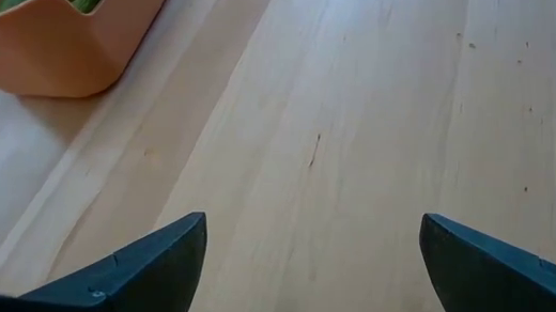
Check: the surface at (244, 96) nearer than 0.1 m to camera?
no
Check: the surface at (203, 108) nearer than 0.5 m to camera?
yes
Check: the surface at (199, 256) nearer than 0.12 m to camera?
yes
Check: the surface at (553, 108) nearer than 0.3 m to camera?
yes
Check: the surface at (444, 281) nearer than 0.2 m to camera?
yes
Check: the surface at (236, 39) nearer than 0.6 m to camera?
yes
